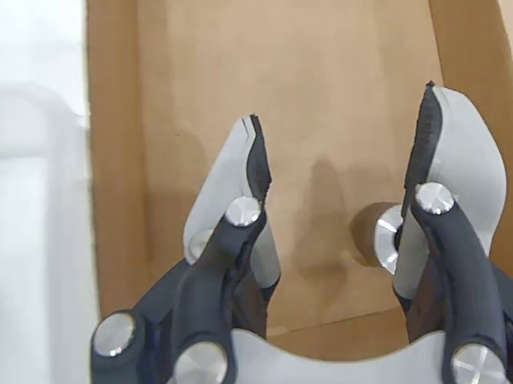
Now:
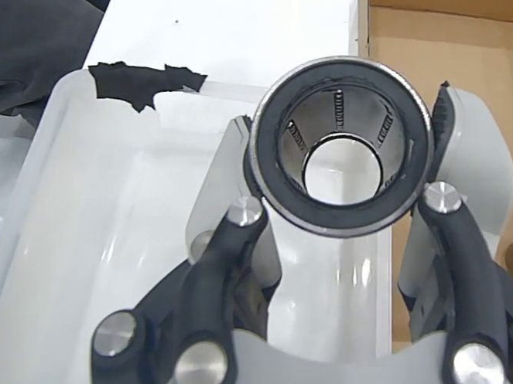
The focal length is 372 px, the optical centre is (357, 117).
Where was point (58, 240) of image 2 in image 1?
out of view
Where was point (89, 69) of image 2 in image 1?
out of view
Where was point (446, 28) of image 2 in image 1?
out of view
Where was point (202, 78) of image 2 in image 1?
out of view
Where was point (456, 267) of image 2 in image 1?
on the gripper
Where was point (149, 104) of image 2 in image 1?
out of view
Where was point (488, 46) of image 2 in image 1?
out of view
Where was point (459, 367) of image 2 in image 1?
on the gripper
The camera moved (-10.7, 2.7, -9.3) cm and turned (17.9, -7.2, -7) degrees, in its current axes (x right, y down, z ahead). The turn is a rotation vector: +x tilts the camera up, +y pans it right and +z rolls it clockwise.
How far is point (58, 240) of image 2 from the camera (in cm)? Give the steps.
Same point in image 1: out of view, so can't triangulate
Estimated depth ≈ 22.4 cm
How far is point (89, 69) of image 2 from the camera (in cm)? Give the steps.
Same point in image 1: out of view, so can't triangulate
Estimated depth ≈ 21.1 cm
